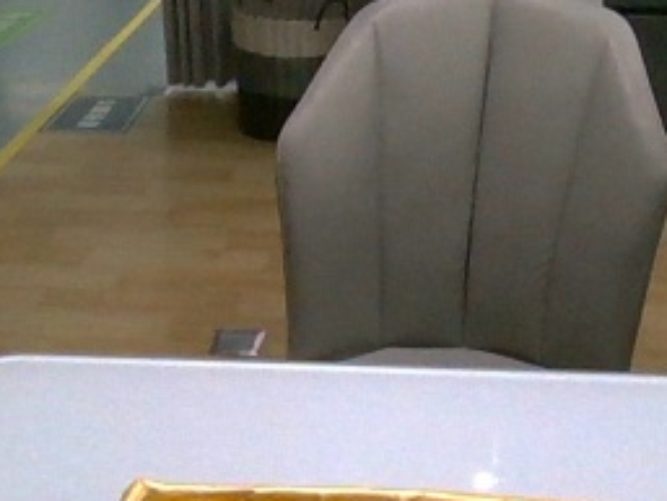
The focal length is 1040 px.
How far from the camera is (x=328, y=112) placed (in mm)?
1063

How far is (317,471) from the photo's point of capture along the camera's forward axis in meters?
0.693

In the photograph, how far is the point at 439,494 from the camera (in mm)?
524

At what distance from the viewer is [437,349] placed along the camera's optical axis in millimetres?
1185

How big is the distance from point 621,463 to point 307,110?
0.517m

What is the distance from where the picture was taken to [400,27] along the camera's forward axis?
1.074 m

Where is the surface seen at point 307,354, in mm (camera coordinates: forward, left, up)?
(1156, 29, -117)

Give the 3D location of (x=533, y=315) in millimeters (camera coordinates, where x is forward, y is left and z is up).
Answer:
(1124, -217, -71)

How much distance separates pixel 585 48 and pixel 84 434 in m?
0.620

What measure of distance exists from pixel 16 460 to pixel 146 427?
0.093 m

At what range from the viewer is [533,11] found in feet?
3.481

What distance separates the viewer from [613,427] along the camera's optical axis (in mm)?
742

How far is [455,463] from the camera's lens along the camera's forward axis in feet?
2.291

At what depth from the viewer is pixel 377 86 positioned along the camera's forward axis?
108.3 cm

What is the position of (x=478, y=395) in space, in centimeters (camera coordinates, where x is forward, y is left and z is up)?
(78.7, -11.2, -11.2)

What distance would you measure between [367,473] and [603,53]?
54.4cm
